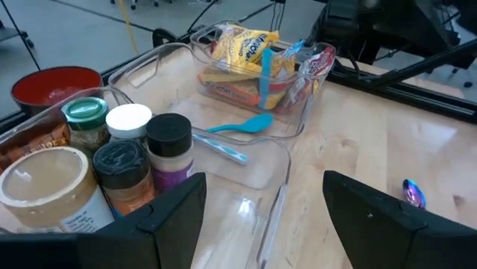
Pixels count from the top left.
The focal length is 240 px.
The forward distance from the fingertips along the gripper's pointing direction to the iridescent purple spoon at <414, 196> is 18.9 centimeters.
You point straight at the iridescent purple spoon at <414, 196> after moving 23.3 centimeters to the right and 13.7 centimeters down.
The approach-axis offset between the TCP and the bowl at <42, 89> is 27.7 centimeters.
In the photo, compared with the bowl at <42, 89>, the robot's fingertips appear lower.
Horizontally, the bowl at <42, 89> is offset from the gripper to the left.
